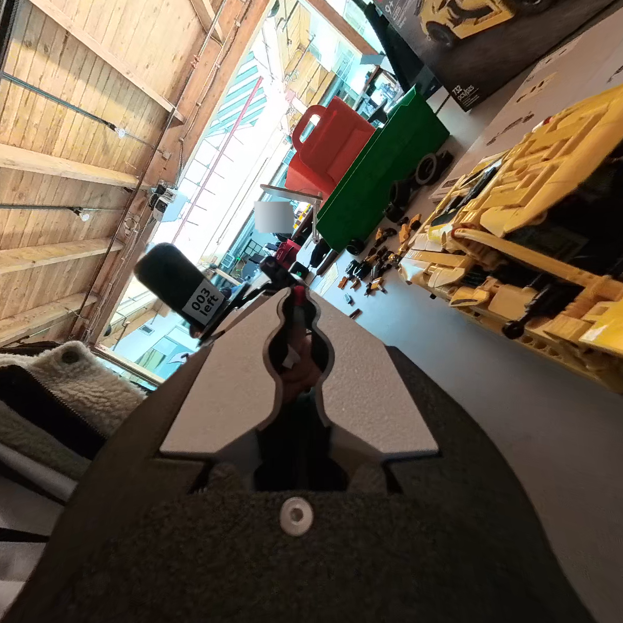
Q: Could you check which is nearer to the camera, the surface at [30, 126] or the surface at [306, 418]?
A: the surface at [306, 418]
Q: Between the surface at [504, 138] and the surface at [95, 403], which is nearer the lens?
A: the surface at [95, 403]
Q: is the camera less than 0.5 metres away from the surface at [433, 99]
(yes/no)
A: no
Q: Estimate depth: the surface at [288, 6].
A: about 4.857 metres
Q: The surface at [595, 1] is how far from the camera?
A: about 0.309 metres
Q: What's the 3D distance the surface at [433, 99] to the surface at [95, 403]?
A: about 1.096 metres
